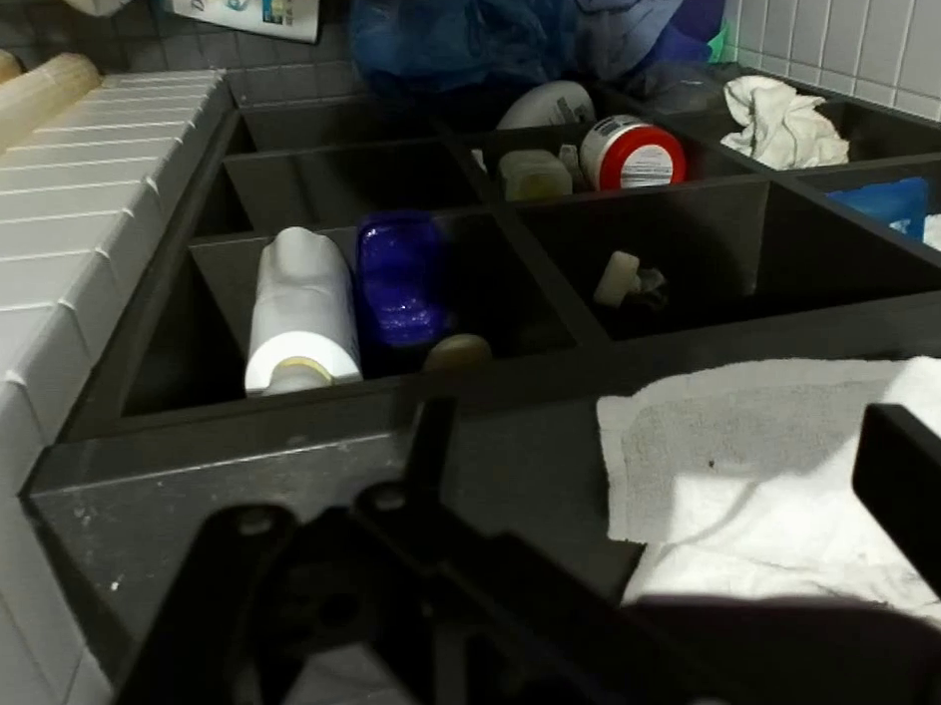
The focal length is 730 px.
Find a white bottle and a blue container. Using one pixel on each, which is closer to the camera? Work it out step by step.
White bottle: pixel (305, 357), depth ≈ 42.9 cm
Blue container: pixel (402, 314), depth ≈ 59.0 cm
Depths: 42.9 < 59.0
Closer to the camera: white bottle
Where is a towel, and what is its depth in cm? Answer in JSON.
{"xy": [788, 138], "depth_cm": 85.2}
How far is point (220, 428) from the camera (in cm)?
33.4
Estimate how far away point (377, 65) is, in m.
1.005
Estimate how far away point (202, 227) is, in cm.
61.5
